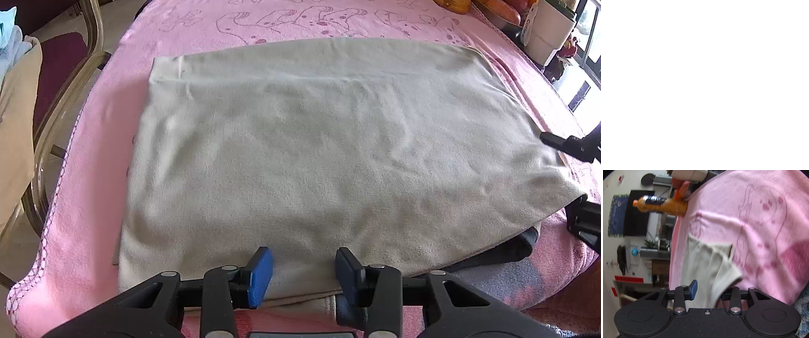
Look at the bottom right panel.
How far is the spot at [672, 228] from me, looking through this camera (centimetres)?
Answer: 213 centimetres
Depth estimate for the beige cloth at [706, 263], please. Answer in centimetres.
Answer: 23 centimetres
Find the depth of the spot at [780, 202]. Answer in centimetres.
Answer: 8 centimetres
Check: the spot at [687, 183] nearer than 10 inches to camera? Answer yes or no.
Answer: No
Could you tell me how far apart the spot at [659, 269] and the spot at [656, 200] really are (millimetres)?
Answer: 2181 millimetres
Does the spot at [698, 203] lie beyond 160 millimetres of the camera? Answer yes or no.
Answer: Yes
